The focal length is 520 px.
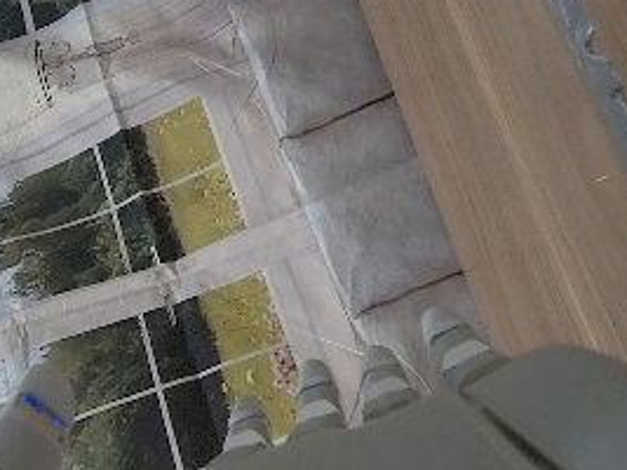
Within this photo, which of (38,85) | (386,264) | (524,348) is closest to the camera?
(524,348)

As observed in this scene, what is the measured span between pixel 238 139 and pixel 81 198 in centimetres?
17.7

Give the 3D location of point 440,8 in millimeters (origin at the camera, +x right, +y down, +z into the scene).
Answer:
(83, -141, 403)

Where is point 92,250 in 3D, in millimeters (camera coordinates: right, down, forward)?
(-225, 14, 505)

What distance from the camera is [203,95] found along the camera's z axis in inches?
22.63

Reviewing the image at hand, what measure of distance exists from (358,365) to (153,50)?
398 millimetres

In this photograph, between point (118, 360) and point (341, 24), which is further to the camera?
point (341, 24)

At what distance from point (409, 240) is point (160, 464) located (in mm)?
295

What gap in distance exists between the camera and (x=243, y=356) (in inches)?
18.43

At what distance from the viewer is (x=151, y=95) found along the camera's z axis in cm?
57.6

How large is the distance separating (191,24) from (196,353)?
35.8 cm

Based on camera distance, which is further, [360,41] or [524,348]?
[360,41]

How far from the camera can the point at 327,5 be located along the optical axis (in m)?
0.610

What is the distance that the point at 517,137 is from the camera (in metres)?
0.348

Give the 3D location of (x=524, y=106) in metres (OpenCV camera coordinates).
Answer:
(0.116, -0.064, 0.329)

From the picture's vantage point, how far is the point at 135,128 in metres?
0.563

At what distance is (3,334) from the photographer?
0.447m

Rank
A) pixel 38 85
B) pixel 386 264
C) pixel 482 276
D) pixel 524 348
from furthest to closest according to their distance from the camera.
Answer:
pixel 38 85, pixel 386 264, pixel 482 276, pixel 524 348

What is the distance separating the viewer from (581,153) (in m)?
0.290

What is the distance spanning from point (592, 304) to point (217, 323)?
29.9cm

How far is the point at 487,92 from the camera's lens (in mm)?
369

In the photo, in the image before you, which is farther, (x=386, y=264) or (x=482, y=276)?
(x=386, y=264)

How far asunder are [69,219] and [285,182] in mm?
228
